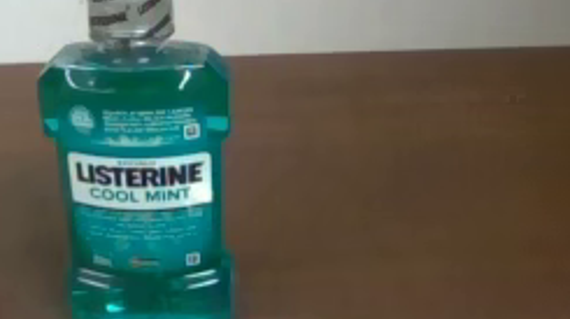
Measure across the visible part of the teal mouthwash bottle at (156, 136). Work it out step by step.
True span ≈ 7.2 cm
Endpoints: (55, 138), (227, 136)
Span in pixels = sqrt((227 - 55)^2 + (138 - 136)^2) = 172 px
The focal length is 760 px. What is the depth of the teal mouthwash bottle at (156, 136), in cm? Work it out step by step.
Distance from the camera = focal length * true span / span in pixels = 760 * 7.2 / 172 = 31.8 cm
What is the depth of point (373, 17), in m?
0.630
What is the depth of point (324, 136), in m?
0.514
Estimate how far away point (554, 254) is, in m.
0.397
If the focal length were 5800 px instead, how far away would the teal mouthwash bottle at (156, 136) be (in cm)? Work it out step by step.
Distance from the camera = focal length * true span / span in pixels = 5800 * 7.2 / 172 = 242.8 cm
